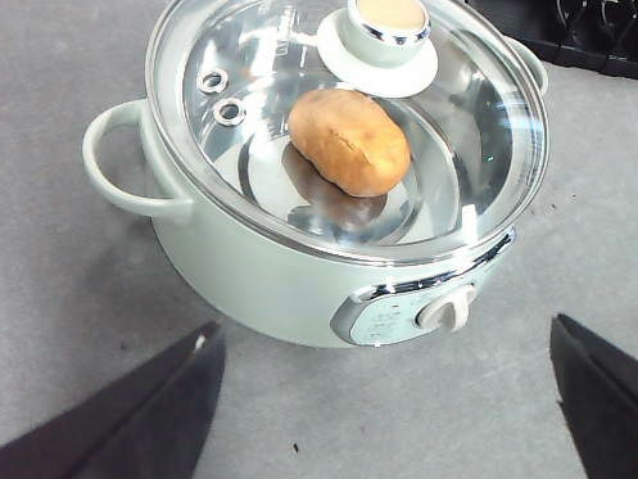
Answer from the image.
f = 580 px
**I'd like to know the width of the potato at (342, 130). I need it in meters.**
0.061 m.

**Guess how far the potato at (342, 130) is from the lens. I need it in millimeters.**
382 mm.

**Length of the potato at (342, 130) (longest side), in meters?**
0.090 m.

